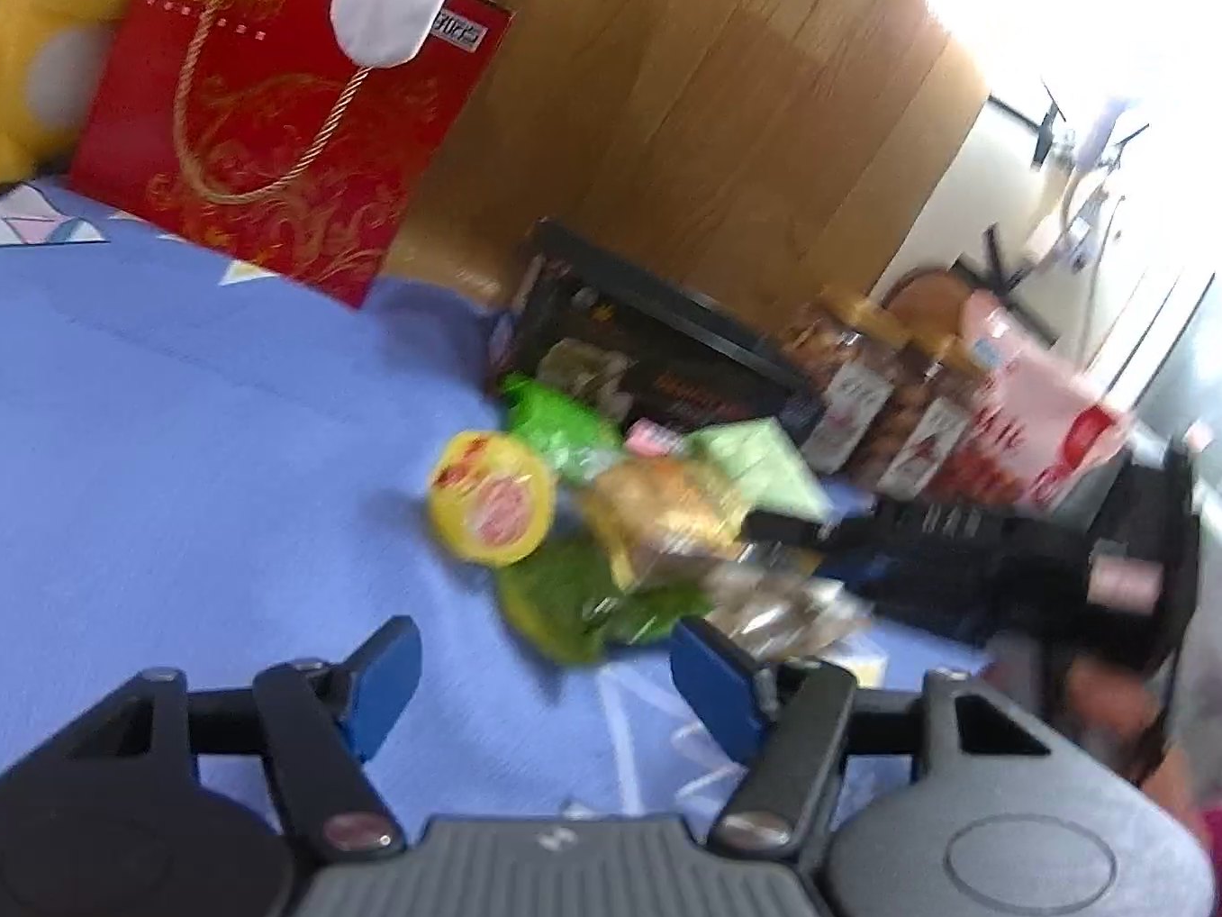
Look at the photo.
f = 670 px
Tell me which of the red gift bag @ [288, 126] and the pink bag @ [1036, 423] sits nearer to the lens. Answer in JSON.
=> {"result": "red gift bag"}
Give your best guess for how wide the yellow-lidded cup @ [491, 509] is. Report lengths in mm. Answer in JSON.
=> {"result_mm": 47}
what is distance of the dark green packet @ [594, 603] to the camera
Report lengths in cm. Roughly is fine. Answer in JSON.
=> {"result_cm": 24}
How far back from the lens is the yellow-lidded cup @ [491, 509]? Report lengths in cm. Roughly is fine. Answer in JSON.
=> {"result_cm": 24}
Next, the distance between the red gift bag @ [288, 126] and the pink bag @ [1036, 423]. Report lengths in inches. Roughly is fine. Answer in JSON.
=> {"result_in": 27}
